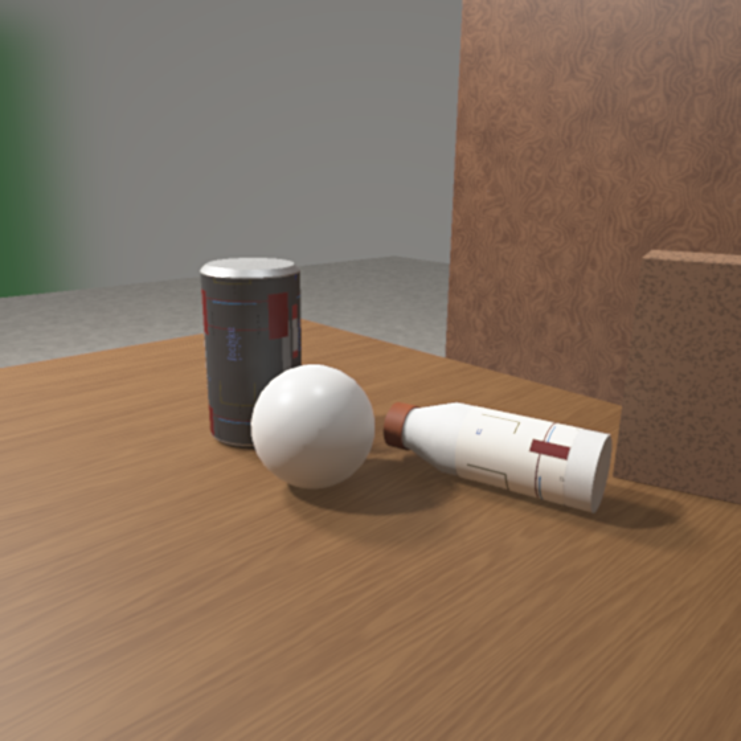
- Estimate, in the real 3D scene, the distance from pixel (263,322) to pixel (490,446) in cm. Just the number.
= 16
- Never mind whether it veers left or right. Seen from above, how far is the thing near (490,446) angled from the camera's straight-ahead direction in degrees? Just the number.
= 58
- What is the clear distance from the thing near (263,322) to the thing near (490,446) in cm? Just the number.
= 7
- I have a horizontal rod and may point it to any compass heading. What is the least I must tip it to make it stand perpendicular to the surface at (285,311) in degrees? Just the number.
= 0
